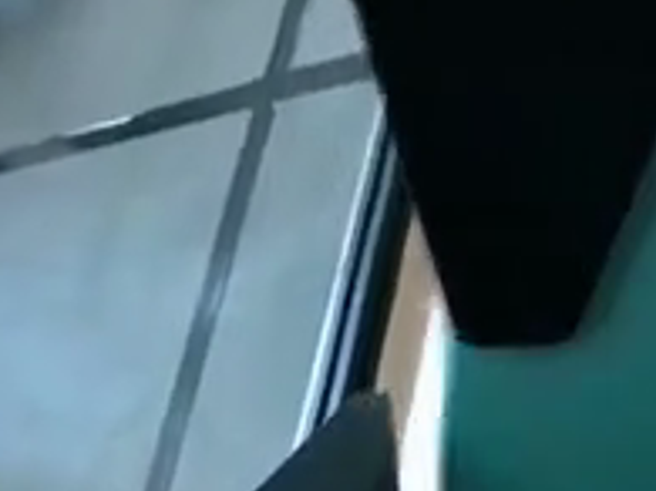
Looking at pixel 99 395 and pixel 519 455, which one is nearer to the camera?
pixel 519 455

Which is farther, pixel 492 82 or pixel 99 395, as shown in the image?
pixel 99 395

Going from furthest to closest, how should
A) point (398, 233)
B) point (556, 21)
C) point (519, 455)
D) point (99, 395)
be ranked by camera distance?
point (99, 395)
point (398, 233)
point (519, 455)
point (556, 21)

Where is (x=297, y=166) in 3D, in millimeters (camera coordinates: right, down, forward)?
(-50, -153, 2182)

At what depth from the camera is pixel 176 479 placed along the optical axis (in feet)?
6.680

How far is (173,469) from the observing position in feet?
6.731

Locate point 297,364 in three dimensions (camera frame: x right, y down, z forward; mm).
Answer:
(-45, 208, 1932)

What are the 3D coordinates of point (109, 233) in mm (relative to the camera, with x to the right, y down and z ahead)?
(-475, -24, 2576)

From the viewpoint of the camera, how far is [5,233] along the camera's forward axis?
9.598ft

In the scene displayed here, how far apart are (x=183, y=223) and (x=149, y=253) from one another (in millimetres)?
102

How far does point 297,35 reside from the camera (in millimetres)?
2391

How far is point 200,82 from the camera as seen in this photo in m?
2.598

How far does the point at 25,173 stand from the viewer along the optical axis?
3005mm

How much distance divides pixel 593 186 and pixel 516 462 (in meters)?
0.031

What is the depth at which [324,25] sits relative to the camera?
7.676ft

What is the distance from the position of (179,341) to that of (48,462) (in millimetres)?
405

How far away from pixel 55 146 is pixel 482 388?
9.665 feet

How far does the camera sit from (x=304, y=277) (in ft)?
6.648

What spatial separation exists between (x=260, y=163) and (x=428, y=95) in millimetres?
2205

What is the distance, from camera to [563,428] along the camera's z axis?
10.4 cm

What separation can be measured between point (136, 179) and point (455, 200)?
2548 millimetres

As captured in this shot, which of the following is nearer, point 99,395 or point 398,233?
point 398,233

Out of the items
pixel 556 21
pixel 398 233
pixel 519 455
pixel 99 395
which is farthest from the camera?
pixel 99 395
